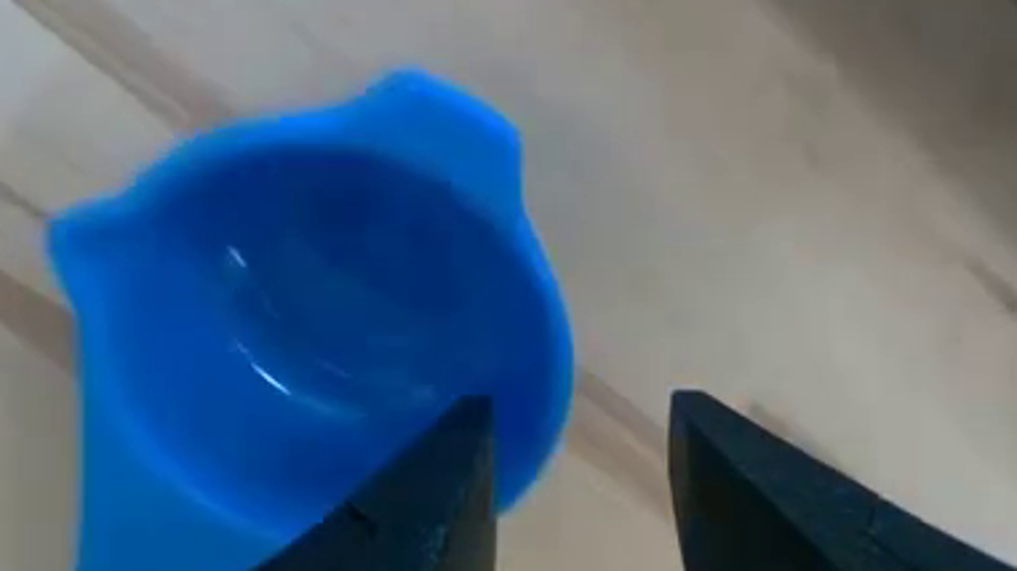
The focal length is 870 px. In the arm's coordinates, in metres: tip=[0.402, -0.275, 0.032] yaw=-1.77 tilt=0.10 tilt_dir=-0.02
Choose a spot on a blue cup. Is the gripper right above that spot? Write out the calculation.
Blue cup: pixel (308, 278)
Spot straight below the gripper: (580, 345)
Gap right in the picture ≈ -0.041 m
Gap up in the picture ≈ 0.013 m
Picture right, in the arm's axes = (cos(yaw), sin(yaw)) = (cos(-1.77), sin(-1.77)) = (-0.198, -0.980)
Picture up, in the arm's axes = (-sin(yaw), cos(yaw)) = (0.980, -0.198)
Move = gap right × picture right + gap up × picture up = -0.041 × (-0.198, -0.980) + 0.013 × (0.980, -0.198) = (0.021, 0.038) m
Goal = tip + move = (0.402, -0.275) + (0.021, 0.038) = (0.423, -0.237) m
Distance to move = √(0.021² + 0.038²) = 0.043 m
Lined up (within 0.02 m)? 0.043 ≥ 0.02, so no
